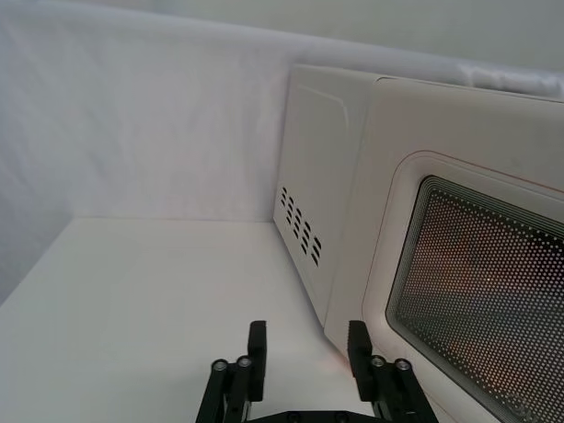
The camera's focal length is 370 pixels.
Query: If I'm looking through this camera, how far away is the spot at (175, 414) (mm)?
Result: 297 mm.
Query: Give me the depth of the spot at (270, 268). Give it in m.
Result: Its depth is about 0.503 m.
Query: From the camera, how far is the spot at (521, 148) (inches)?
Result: It's 7.3 in away.
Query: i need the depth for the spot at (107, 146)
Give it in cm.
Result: Roughly 52.5 cm.
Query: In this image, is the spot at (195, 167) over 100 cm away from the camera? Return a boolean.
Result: False
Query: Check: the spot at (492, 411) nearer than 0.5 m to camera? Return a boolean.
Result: True
